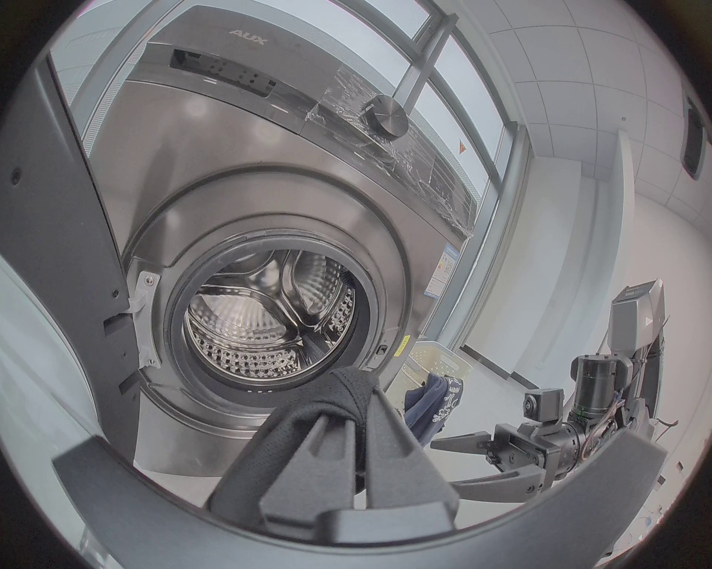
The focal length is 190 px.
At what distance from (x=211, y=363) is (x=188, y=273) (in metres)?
0.202

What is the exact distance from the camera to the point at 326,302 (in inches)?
24.22

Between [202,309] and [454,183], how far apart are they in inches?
25.76

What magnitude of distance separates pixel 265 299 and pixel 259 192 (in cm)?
39.1

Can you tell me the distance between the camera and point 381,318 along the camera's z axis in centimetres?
33.9

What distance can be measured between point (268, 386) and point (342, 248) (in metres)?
0.312

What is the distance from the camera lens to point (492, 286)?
193.8 cm

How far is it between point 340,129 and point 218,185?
0.140 m

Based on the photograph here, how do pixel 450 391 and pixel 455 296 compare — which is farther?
pixel 455 296

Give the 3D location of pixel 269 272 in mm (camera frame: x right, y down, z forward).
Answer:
(-229, -30, 479)

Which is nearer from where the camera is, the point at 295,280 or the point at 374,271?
the point at 374,271

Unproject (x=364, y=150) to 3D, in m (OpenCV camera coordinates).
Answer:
(0.010, -0.158, 0.199)

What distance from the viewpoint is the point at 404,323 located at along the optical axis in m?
0.374

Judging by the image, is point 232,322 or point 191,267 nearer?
point 191,267

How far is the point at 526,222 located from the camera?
1.718 metres

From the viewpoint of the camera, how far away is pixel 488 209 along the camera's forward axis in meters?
1.778

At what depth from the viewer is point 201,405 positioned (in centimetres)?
21.5

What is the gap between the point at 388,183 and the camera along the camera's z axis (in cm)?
23.4

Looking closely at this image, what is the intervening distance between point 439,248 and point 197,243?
0.366 m

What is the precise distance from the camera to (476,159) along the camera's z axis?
4.706 ft

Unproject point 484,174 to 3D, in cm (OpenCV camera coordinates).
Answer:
(132.2, -113.4, 159.5)

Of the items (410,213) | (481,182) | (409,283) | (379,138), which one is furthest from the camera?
(481,182)

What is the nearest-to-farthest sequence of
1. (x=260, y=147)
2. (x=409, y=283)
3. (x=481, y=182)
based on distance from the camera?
1. (x=260, y=147)
2. (x=409, y=283)
3. (x=481, y=182)
